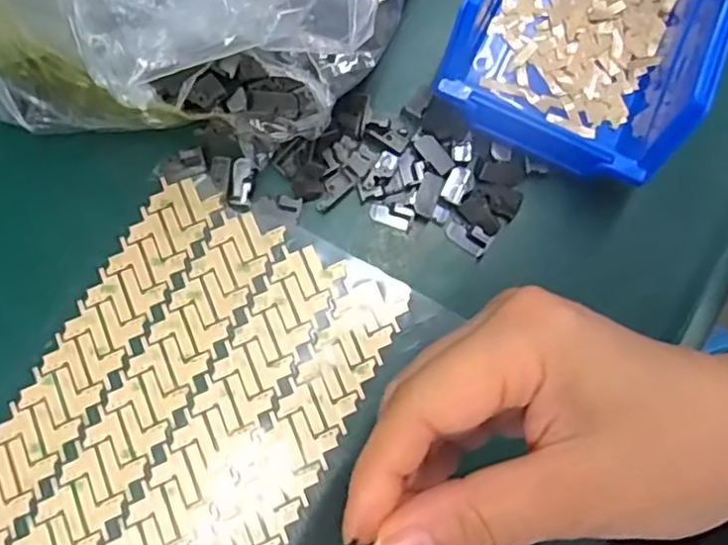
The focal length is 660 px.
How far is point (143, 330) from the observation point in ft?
1.014

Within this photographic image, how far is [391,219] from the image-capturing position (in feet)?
1.033

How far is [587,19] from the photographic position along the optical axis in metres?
0.324

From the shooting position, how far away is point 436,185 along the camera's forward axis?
31.2 cm

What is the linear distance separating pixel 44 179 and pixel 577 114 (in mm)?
265

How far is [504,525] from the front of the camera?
0.171 m

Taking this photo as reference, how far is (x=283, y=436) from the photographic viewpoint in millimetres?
305

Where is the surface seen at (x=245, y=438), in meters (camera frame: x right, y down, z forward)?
(-0.052, 0.071, 0.305)

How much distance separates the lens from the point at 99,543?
0.299m

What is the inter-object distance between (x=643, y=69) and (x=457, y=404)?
0.237m

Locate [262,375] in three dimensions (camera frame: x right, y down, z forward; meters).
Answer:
(-0.045, 0.044, 0.308)

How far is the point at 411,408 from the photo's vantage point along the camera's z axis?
175 millimetres

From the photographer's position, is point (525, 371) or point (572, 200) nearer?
point (525, 371)

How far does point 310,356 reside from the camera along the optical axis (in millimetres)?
309

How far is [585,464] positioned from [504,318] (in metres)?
0.039

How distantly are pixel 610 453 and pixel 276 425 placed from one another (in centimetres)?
17.3

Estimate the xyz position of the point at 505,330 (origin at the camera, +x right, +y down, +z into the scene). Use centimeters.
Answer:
(3.6, 1.4, 16.9)

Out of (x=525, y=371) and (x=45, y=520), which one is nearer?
(x=525, y=371)

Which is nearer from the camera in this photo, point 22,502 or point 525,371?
point 525,371

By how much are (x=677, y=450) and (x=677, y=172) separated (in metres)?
0.215

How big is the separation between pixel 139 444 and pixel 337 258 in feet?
0.389
